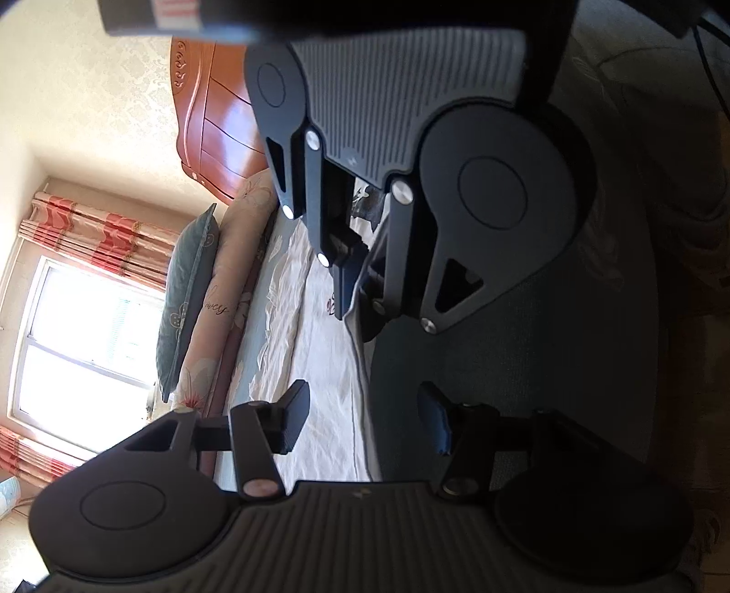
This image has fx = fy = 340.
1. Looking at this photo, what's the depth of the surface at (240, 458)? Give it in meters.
0.073
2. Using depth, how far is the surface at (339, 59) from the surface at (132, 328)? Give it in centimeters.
292.5
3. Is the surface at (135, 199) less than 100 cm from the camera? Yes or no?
no
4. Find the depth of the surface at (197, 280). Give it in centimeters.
108.6
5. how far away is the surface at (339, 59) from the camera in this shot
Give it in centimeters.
7.2
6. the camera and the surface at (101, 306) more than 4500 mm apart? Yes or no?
no
